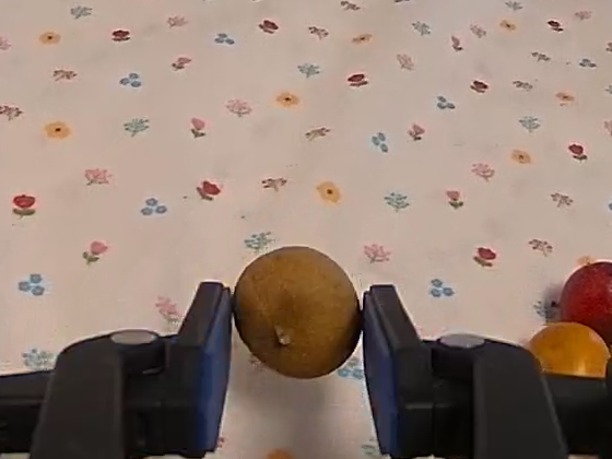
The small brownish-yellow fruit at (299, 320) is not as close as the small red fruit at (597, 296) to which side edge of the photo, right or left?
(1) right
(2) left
1
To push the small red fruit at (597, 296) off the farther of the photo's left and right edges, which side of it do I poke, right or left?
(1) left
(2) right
2
